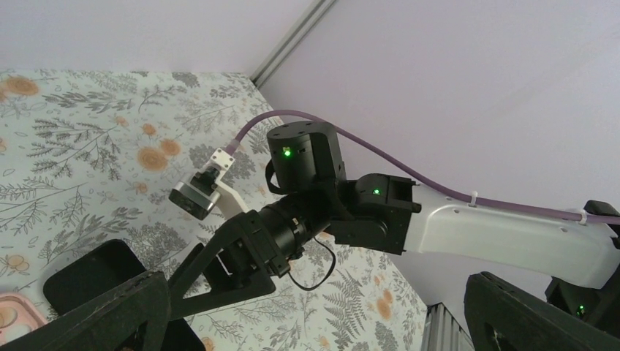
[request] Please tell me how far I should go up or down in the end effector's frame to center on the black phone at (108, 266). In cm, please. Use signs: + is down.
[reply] 14.2
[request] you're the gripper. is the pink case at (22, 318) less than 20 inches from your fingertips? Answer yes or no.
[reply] yes
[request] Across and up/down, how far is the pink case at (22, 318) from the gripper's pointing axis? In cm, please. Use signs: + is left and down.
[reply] 23.7, 14.1
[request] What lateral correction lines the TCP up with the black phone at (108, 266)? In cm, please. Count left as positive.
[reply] 20.5
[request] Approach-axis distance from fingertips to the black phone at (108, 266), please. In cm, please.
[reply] 16.9
